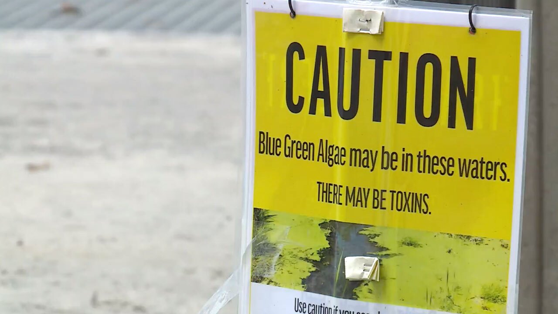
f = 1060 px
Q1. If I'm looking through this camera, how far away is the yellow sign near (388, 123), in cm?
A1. 80.3 centimetres

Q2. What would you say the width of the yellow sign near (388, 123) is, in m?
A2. 0.200 metres

